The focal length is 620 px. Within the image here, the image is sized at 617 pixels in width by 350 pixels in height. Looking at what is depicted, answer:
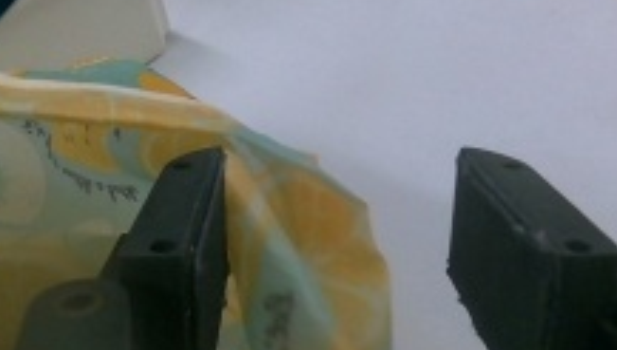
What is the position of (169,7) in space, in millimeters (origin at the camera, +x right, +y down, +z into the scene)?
(-95, -115, 416)

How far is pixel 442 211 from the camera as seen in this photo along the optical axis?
0.26 m

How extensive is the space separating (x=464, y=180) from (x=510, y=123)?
20.3 centimetres

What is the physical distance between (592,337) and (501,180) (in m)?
0.03

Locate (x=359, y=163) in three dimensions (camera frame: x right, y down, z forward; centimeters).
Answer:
(2.3, -0.5, 28.6)

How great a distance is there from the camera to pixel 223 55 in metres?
0.37

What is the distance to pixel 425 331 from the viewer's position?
0.23m

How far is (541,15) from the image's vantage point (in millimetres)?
334

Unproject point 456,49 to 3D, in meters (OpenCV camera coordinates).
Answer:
(0.078, -0.066, 0.329)

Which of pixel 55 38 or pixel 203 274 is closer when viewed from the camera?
pixel 203 274

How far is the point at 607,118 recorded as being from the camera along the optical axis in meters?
0.28

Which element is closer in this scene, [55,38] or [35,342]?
[35,342]

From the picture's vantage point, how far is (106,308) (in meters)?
0.06

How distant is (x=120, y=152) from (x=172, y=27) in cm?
28.9

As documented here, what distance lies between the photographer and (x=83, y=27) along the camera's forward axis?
1.073ft

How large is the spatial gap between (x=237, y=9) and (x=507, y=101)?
0.19 meters

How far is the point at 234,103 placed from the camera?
13.13 inches

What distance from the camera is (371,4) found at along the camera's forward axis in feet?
1.22

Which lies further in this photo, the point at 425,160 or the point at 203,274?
the point at 425,160

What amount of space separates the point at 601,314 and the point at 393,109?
23.9 centimetres

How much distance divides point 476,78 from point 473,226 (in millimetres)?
232
